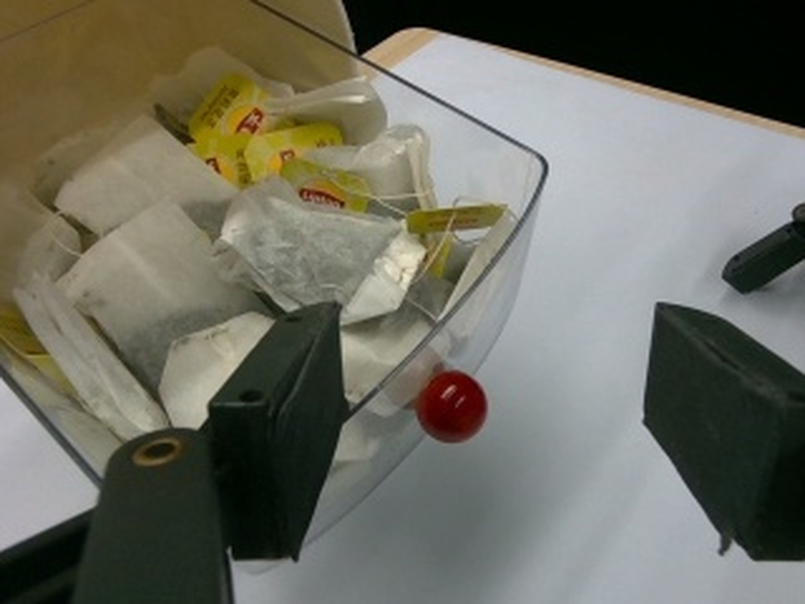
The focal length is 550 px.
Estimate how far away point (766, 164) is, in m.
0.360
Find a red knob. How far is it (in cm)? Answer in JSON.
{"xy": [451, 406], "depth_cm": 12.8}
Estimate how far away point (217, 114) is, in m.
0.187
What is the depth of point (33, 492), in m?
0.263
